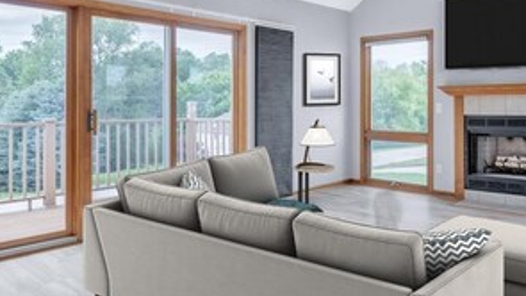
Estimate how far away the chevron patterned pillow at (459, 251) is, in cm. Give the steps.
Edge pixels: (425, 268), (491, 231)
Actual span ≈ 29.3 cm
Span in pixels = √((491 − 425)² + (268 − 231)²) = 76 px
Focal length ≈ 490 px
Distance from the camera = focal length × actual span / span in pixels = 490 × 29.3 / 76 = 188.9 cm
